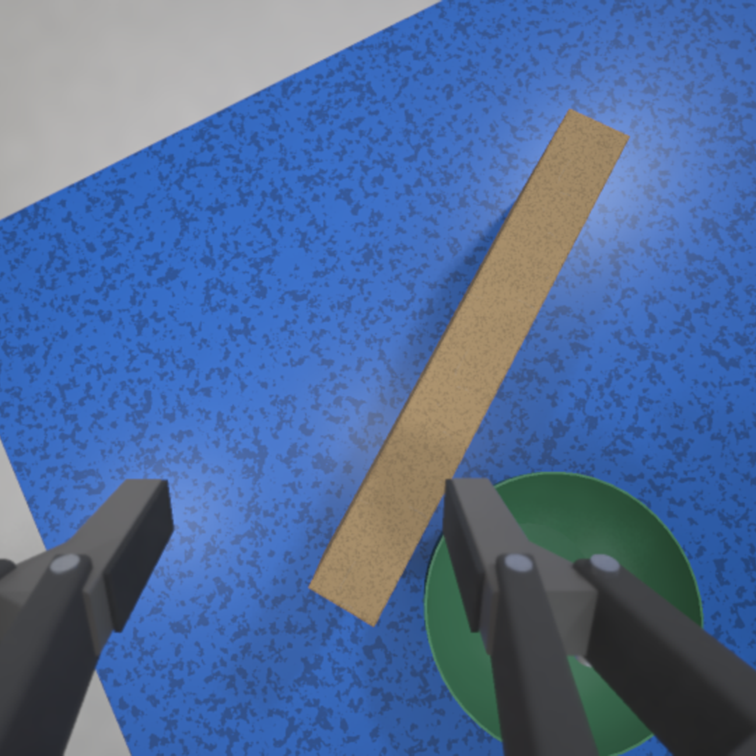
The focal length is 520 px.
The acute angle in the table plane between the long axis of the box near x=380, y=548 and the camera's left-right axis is 61°.
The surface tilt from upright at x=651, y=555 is 25°.
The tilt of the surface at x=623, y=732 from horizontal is 84°.
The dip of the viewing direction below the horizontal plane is 81°.
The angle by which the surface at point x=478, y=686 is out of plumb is 33°.
